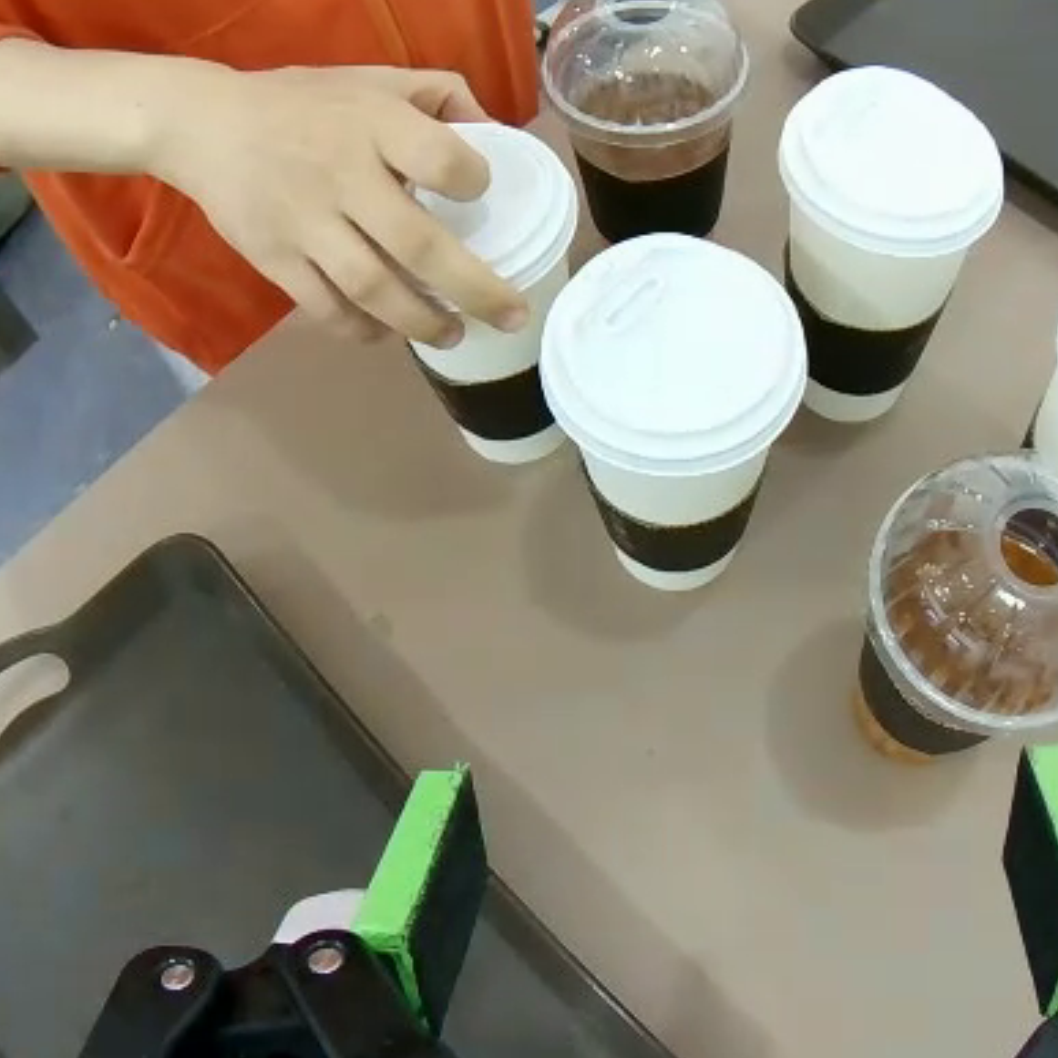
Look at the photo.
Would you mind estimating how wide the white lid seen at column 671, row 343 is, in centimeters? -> 8.8 cm
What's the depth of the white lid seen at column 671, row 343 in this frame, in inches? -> 12.6 in
